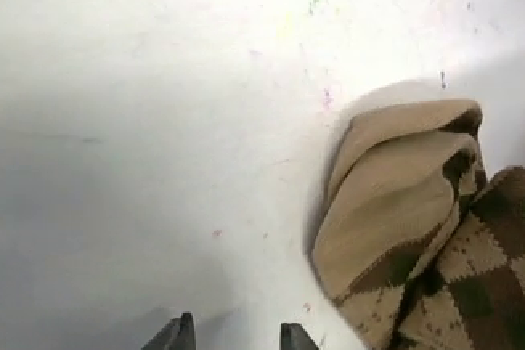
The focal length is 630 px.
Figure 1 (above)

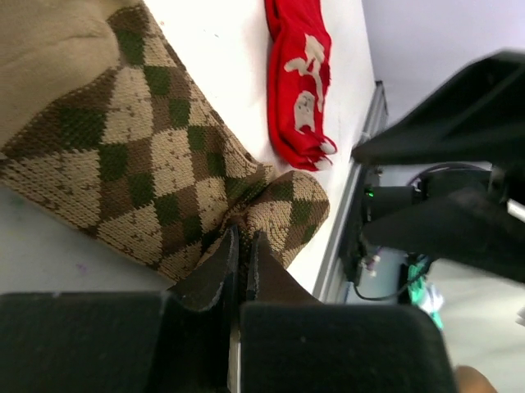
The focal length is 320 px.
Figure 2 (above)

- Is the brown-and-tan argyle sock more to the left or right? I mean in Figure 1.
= right
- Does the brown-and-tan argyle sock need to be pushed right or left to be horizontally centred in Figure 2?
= right
